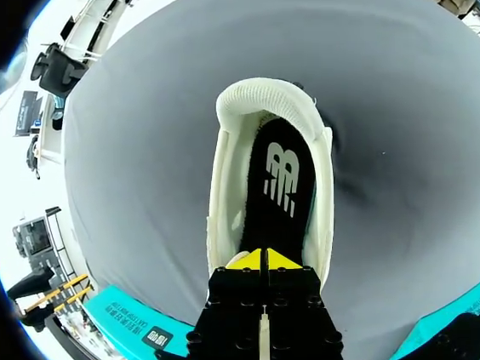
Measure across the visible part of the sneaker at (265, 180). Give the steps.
Physical span ~ 7.5 cm
Edge pixels: (211, 176), (333, 185)
Span in the image = sqrt((333 - 211)**2 + (185 - 176)**2) = 122 px
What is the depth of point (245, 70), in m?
0.178
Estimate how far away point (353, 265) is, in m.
0.181
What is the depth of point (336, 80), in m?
0.161
